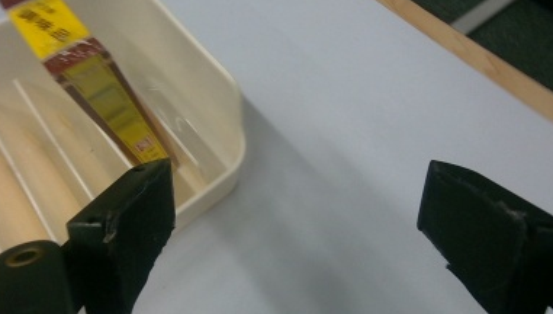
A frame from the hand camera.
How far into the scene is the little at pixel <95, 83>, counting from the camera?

Roughly 13.4 cm from the viewpoint.

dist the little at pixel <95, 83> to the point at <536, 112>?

That's roughly 36.4 cm.

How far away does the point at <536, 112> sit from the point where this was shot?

Its depth is about 30.3 cm.

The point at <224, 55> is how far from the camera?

Roughly 30.0 cm.

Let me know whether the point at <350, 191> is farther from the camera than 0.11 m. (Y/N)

Y

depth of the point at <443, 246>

Roughly 8.5 cm from the viewpoint.

